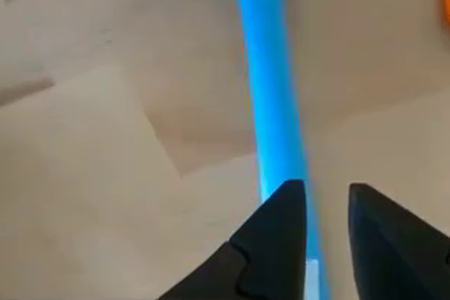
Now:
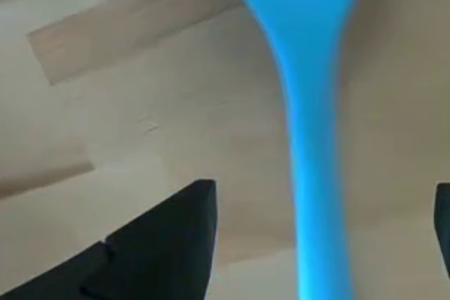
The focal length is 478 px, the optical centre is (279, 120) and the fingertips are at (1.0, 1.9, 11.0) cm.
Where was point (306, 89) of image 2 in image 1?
out of view
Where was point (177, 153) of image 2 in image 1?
[135, 66]
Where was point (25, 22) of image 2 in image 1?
out of view
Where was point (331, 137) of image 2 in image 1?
[285, 42]
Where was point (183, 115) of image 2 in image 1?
[139, 27]
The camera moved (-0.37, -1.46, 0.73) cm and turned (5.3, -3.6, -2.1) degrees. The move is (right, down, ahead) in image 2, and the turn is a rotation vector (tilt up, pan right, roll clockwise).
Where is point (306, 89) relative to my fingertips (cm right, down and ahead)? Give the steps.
Same point in image 1: out of view, so can't triangulate
Depth ≈ 12.3 cm
Right of the camera = (x − centre x) × depth ÷ focal length = (306 − 279) × 12.3 ÷ 478 = 0.7 cm
Down from the camera = (y − centre y) × depth ÷ focal length = (89 − 120) × 12.3 ÷ 478 = -0.8 cm
From the fingertips = (right, down, depth) − fingertips = (0.7, -0.8, 12.3) − (1.0, 1.9, 11.0) = (-0.3, -2.7, 1.3) cm
Would the fingertips close on that exact spot? no
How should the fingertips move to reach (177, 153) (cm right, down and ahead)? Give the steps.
Same point in image 1: (135, 66)
Lens distortion: small
Without the rotation = (135, 66) rotated by (-5.3, 3.6, 2.1) degrees = (169, 106)
Shift in y = 106 − 153 = -47 px
Pixels from centre = 106 − 120 = -14 px
Depth = (focal length × move down − pixels from centre × move ahead) ÷ shift = (478 × (-1.46) − (-14) × 0.73) ÷ (-47) = (-697.88 − (-10.22)) ÷ (-47) = -687.66 ÷ (-47) = 14.6 cm
Right of the camera = (x − centre x) × depth ÷ focal length = (177 − 279) × 14.6 ÷ 478 = -3.1 cm
Down from the camera = (y − centre y) × depth ÷ focal length = (153 − 120) × 14.6 ÷ 478 = 1.0 cm
From the fingertips = (right, down, depth) − fingertips = (-3.1, 1.0, 14.6) − (1.0, 1.9, 11.0) = (-4.1, -0.9, 3.6) cm
Would the fingertips close on that exact spot? no
